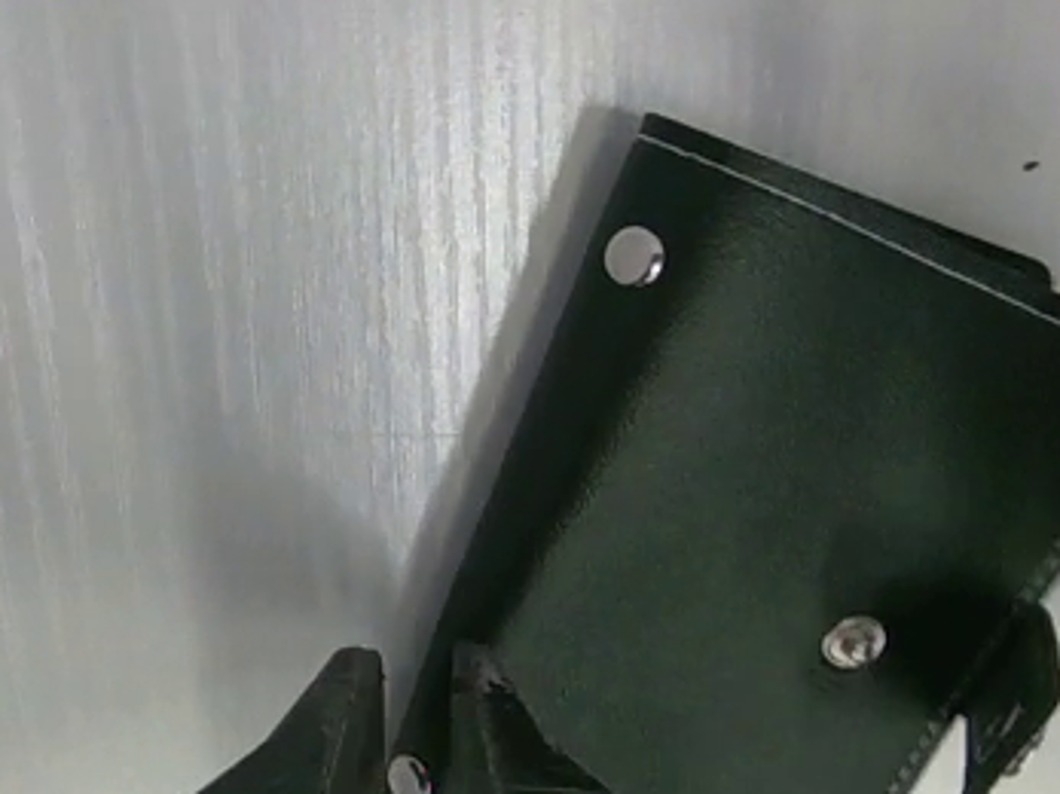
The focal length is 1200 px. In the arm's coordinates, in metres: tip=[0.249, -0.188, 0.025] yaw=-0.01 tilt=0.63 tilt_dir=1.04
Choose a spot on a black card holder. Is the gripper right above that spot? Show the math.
Black card holder: pixel (814, 453)
Spot straight below the gripper: (386, 641)
Offset right in the image ~ 0.053 m
Offset up in the image ~ 0.025 m
Image right, in the arm's axes = (cos(yaw), sin(yaw)) = (cos(-0.01), sin(-0.01)) = (1.000, -0.010)
Image up, in the arm's axes = (-sin(yaw), cos(yaw)) = (0.010, 1.000)
Move = offset right * image right + offset up * image up = 0.053 * (1.000, -0.010) + 0.025 * (0.010, 1.000) = (0.053, 0.024) m
Goal = tip + move = (0.249, -0.188) + (0.053, 0.024) = (0.302, -0.164) m
Distance to move = sqrt(0.053**2 + 0.024**2) = 0.058 m
Lined up (within 0.02 m)? 0.058 >= 0.02, so no
